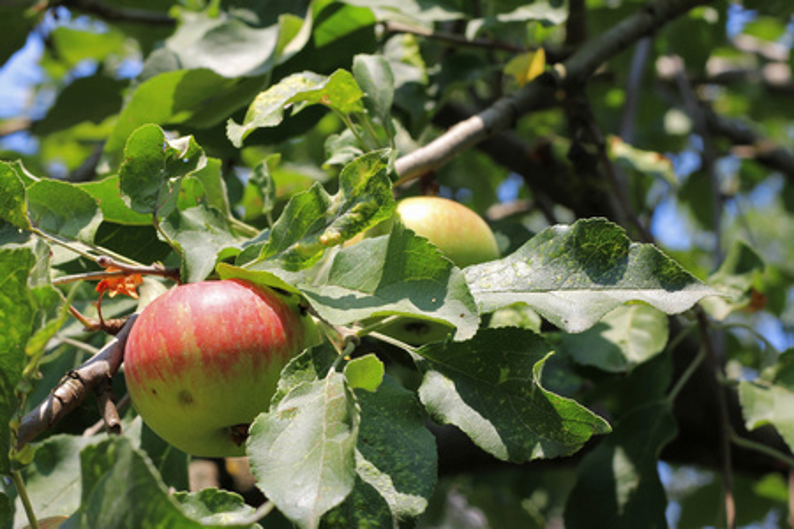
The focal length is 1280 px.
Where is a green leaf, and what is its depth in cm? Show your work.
Position in the image: (584, 275)
Opposite edges: (466, 275), (715, 291)
Apparent size = √((715 - 466)² + (291 - 275)²) = 250 px
Physical size ≈ 9.4 cm
Distance = focal length · physical size / apparent size = 1280 · 9.4 / 250 = 48.1 cm
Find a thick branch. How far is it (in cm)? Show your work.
Position in the image: (74, 388)
Opposite edges: (16, 445), (136, 316)
Apparent size = √((136 - 16)² + (445 - 316)²) = 176 px
Physical size ≈ 6.5 cm
Distance = focal length · physical size / apparent size = 1280 · 6.5 / 176 = 47.3 cm
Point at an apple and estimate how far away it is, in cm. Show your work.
Position in the image: (210, 362)
Opposite edges: (149, 425), (277, 291)
Apparent size = √((277 - 149)² + (425 - 291)²) = 185 px
Physical size ≈ 6.9 cm
Distance = focal length · physical size / apparent size = 1280 · 6.9 / 185 = 47.7 cm
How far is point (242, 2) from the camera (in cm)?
72.2
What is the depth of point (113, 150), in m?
0.646
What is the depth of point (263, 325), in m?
0.476
